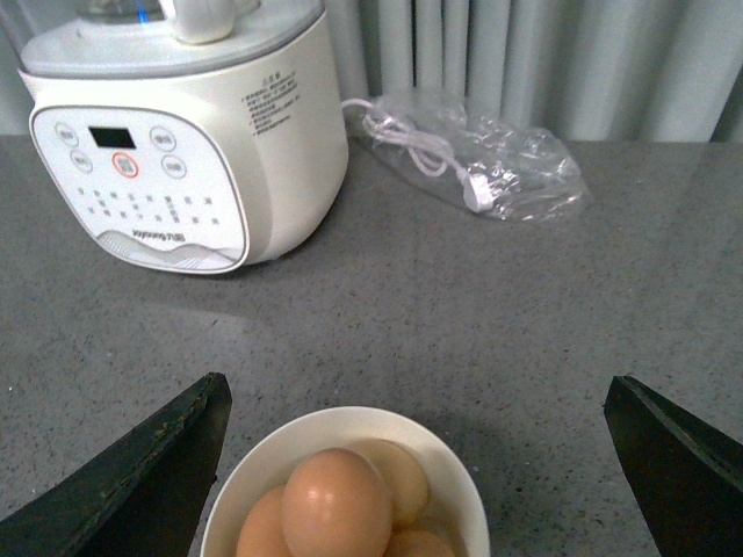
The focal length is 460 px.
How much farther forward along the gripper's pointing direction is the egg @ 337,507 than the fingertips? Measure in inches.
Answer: 1.0
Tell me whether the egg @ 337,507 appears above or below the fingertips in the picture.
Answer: Below.
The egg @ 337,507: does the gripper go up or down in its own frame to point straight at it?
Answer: down
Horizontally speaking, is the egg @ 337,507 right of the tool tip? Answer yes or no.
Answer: No.
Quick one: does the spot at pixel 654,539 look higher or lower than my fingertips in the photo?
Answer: Lower.
